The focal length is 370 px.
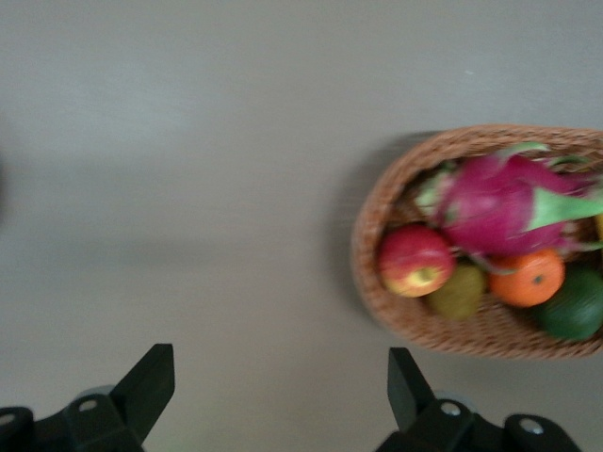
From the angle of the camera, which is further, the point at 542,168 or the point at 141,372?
the point at 542,168

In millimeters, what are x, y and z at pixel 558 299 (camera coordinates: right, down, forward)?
(274, 75, 390)

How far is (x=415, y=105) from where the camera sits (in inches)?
15.61

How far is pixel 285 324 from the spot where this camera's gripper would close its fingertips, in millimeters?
306

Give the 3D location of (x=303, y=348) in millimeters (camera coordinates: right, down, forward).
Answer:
(-1, 154, 473)

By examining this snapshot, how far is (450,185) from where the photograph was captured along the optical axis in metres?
0.35

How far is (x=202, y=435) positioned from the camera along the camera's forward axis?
0.51 metres

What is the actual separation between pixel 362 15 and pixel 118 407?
15.73 inches

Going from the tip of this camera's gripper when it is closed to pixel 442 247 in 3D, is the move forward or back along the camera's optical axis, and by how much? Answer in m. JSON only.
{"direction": "forward", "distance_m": 0.202}

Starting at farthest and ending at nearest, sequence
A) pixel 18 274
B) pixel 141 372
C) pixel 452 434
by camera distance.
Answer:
1. pixel 18 274
2. pixel 141 372
3. pixel 452 434

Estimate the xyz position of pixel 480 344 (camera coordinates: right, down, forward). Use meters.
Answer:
(0.196, 0.127, 0.405)

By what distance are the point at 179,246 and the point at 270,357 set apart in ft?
0.61

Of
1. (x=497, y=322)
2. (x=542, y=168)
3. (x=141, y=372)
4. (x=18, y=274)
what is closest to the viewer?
(x=141, y=372)

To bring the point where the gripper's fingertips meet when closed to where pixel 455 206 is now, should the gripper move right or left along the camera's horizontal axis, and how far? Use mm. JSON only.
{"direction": "right", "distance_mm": 153}

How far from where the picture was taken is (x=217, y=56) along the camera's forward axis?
38.7 cm

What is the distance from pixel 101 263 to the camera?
448 millimetres

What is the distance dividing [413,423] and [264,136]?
0.35 m

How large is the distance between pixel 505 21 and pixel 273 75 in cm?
24.6

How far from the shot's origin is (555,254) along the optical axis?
0.37 m

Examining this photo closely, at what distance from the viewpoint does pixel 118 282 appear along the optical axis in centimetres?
45.4

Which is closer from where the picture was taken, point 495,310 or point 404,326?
point 404,326

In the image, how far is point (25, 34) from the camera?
1.263 feet

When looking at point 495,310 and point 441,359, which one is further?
point 441,359

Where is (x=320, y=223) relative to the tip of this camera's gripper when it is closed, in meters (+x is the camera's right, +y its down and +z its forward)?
(0.030, -0.070, 0.268)

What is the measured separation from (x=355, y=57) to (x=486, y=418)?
49.4 cm

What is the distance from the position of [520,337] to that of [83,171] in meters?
0.54

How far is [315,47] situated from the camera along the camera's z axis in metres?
0.38
